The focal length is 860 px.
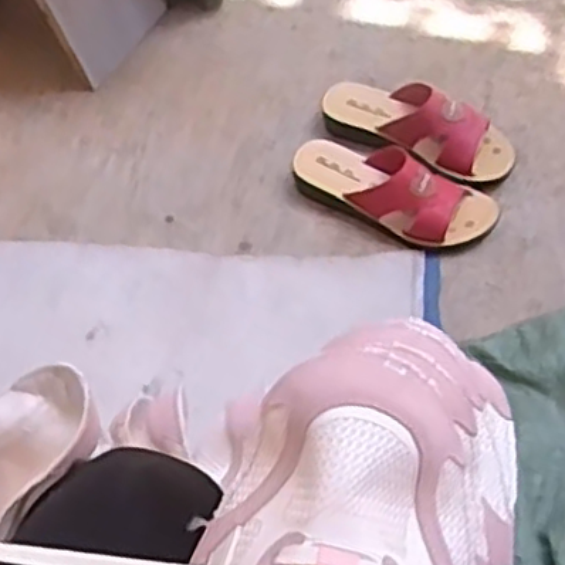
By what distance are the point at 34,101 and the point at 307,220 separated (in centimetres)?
39.0

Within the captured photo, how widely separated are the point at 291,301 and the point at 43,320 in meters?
0.27

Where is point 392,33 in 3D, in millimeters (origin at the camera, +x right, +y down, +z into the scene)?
(143, -324, 1133)

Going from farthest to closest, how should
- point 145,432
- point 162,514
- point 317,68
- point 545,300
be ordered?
point 317,68
point 545,300
point 145,432
point 162,514

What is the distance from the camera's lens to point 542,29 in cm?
112.7

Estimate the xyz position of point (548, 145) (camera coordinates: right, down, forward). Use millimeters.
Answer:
(317, -163, 1025)

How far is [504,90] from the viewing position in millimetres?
1078

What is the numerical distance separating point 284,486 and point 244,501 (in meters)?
0.02

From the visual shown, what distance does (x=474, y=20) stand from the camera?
113.7 centimetres

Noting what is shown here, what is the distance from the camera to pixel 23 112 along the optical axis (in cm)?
108.5

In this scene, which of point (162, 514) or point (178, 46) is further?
point (178, 46)

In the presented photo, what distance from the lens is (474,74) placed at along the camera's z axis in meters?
1.09

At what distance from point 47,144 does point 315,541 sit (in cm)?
82.9

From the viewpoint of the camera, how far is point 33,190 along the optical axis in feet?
3.34

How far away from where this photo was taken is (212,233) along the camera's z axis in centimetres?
97.9

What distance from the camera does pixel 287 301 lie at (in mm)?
908

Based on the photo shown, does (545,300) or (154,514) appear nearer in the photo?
(154,514)

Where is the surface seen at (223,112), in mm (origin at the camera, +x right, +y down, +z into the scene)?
(-73, -209, 1076)

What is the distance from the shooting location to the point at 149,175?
102.6 centimetres

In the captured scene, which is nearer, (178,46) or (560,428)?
(560,428)

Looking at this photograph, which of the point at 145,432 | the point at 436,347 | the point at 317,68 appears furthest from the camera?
the point at 317,68

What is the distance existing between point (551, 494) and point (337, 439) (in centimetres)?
51.2

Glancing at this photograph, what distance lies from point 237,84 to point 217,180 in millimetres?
155
